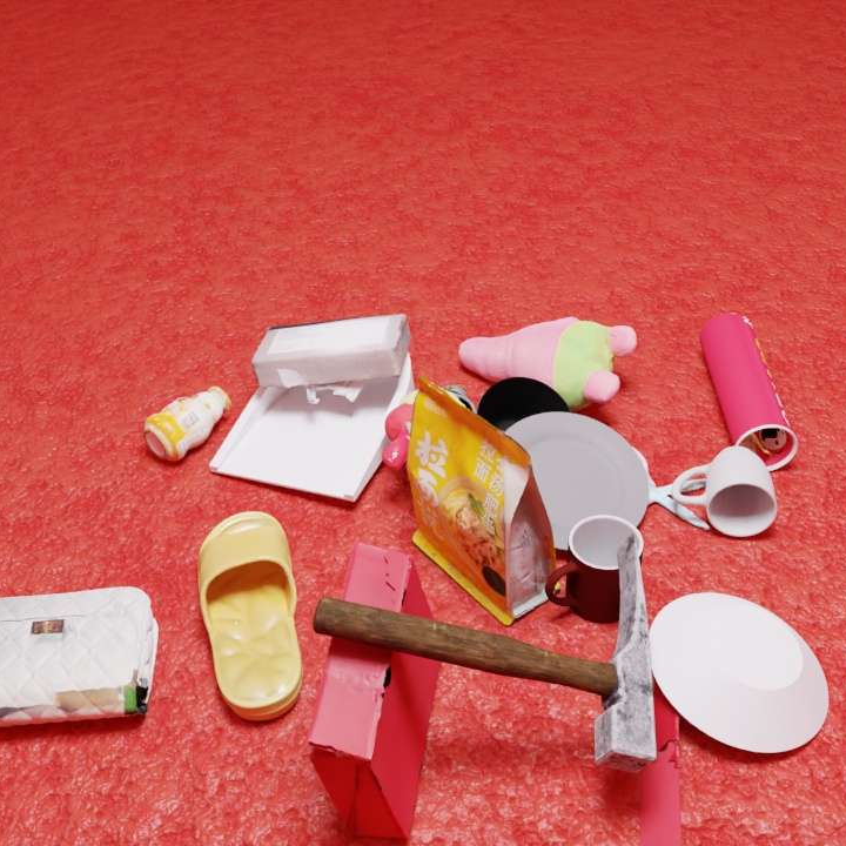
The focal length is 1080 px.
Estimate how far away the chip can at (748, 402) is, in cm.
129.0
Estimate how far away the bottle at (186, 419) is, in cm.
130.3
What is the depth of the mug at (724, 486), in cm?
117.3
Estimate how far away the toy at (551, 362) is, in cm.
133.5
